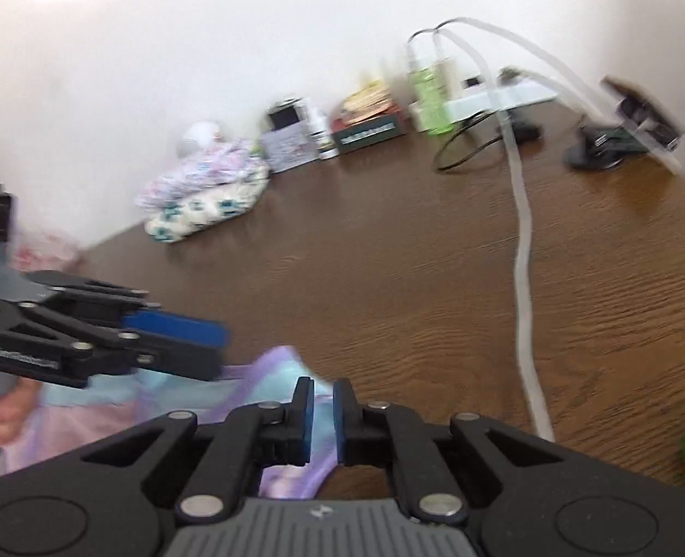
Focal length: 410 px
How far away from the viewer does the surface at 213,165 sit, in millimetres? around 472 millimetres
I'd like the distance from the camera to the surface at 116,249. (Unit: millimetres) around 637 millimetres
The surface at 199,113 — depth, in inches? around 25.9 inches
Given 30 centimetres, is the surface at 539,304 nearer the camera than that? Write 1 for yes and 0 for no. 1
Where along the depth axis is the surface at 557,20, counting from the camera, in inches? around 19.6 inches
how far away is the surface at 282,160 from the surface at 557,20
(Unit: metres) around 0.517 metres
